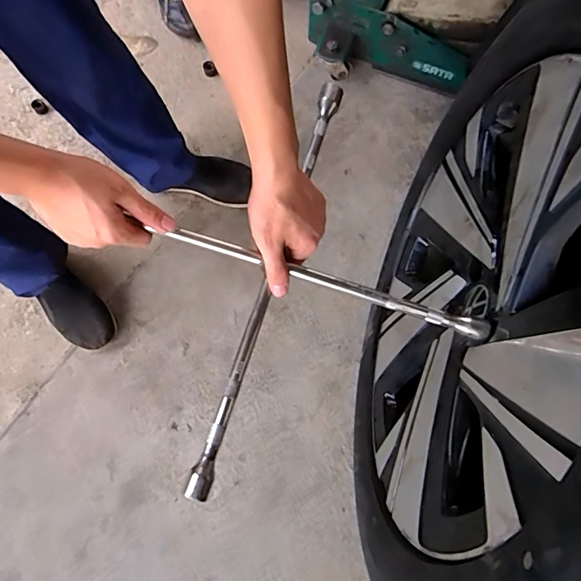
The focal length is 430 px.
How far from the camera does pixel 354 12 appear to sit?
36.61 inches

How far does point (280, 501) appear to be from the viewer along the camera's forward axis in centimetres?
80.4

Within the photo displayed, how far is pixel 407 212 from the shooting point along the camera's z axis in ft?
2.546

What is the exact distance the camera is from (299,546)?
2.559ft

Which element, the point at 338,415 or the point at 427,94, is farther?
the point at 427,94

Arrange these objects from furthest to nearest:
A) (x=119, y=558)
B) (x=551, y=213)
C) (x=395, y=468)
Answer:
(x=119, y=558) > (x=395, y=468) > (x=551, y=213)

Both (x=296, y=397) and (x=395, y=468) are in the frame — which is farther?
(x=296, y=397)

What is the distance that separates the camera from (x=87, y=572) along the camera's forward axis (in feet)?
2.483

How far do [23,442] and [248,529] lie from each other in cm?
45.3

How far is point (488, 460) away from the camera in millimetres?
373

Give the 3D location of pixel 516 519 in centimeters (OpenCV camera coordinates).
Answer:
(16.4, 16.5, 31.3)

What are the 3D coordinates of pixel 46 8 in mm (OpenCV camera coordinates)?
(-285, -328, 504)

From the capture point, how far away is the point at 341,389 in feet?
2.806

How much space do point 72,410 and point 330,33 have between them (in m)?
0.977

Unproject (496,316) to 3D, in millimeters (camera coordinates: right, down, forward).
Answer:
(232, 29, 486)

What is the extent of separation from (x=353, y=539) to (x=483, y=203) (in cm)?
62.3

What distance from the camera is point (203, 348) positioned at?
86.6cm

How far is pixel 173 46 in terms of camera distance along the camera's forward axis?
3.459 feet

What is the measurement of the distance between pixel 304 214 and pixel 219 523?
624 mm

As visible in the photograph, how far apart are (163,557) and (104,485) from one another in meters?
0.167

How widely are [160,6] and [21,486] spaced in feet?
3.599

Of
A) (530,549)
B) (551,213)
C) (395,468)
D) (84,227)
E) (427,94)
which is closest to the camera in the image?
(530,549)

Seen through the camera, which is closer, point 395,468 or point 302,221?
point 302,221
